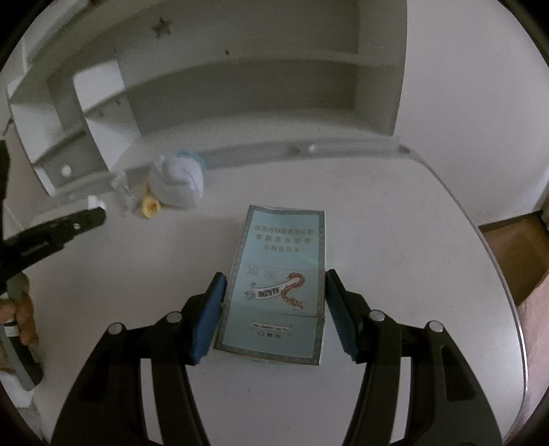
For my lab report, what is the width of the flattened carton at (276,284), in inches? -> 2.1 in
